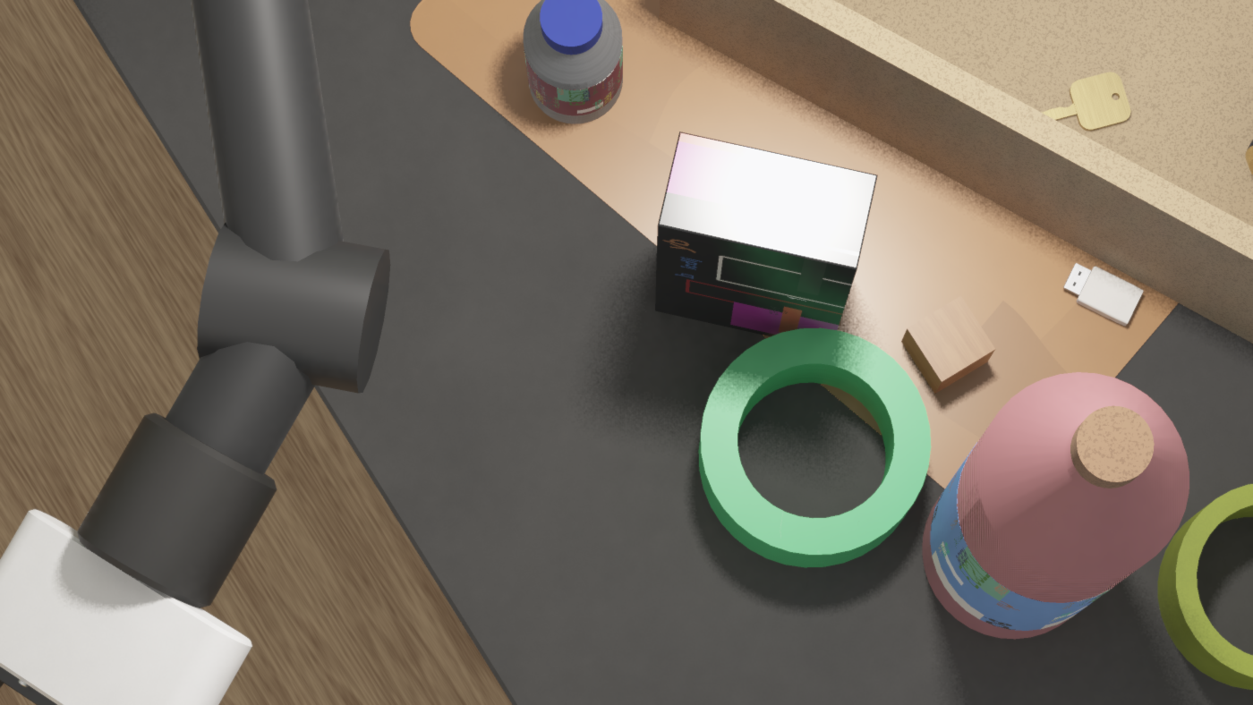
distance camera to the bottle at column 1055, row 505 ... 3.7 feet.
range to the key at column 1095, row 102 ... 4.7 feet.
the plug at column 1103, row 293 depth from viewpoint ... 4.6 feet.
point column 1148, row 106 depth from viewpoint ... 4.7 feet.
